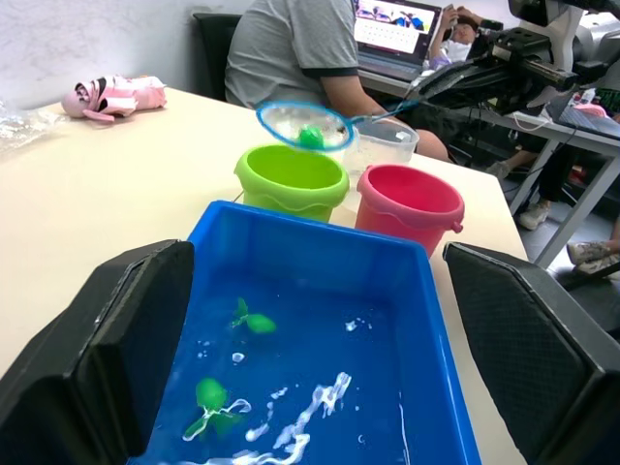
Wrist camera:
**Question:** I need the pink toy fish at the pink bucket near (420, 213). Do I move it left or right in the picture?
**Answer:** Right

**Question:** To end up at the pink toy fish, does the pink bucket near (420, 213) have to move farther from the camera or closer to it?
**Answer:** Farther

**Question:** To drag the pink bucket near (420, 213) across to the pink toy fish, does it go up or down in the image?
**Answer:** Up

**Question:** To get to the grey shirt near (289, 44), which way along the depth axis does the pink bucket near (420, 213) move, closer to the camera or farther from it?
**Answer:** Farther

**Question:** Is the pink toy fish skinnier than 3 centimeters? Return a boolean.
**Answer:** False

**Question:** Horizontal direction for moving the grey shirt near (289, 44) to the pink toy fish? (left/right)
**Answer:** Left

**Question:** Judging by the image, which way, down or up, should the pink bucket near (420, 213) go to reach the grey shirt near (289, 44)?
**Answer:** Up

